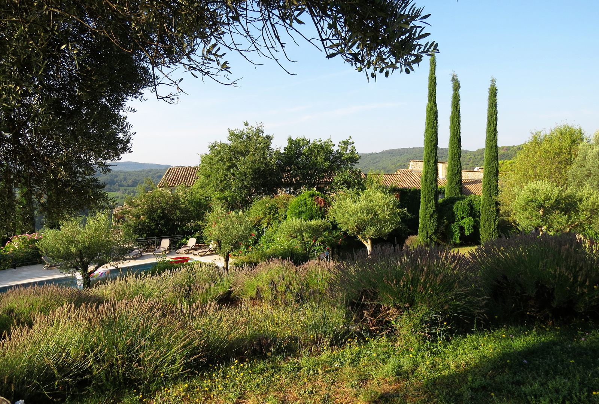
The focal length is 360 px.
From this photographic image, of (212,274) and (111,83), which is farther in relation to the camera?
(212,274)

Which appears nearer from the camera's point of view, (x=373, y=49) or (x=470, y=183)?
(x=373, y=49)

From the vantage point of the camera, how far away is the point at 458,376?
3297 millimetres

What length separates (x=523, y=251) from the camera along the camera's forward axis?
5152 millimetres

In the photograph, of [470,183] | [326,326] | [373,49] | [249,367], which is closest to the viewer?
[373,49]

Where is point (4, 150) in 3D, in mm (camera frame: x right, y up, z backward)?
(-2675, 463, -3252)

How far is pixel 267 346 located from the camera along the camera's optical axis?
13.5 feet

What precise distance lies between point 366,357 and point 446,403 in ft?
3.72

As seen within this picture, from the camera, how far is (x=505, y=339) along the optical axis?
402 cm

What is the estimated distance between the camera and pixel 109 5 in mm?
3111

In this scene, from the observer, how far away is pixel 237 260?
30.8 ft

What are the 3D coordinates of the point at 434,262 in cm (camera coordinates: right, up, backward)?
(176, -78, -469)

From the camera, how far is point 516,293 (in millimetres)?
4922

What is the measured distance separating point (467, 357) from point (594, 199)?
48.4 ft

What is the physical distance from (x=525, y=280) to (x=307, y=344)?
9.63 feet

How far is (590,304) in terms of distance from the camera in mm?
4355

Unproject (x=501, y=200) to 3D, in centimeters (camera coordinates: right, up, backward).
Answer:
(1151, 7, -2045)

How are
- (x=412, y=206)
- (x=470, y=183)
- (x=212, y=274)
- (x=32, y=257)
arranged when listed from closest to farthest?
(x=212, y=274) < (x=32, y=257) < (x=412, y=206) < (x=470, y=183)

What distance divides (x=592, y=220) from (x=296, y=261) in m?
12.8

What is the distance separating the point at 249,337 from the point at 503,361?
8.75ft

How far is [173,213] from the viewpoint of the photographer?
19.7 metres

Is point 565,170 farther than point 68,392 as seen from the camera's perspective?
Yes

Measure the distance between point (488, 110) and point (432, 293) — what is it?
17.7 m
